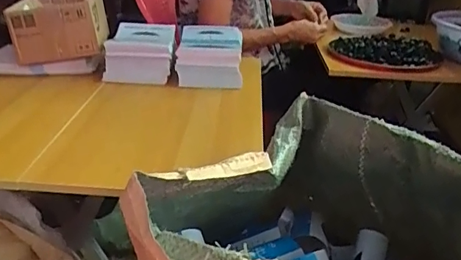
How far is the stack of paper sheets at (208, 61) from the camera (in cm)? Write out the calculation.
Edges: (175, 54), (241, 54)
True size ≈ 13.7 cm
Apparent size = 241 - 175 = 66 px
Focal length ≈ 480 px
Depth = focal length * true size / apparent size = 480 * 13.7 / 66 = 99.6 cm
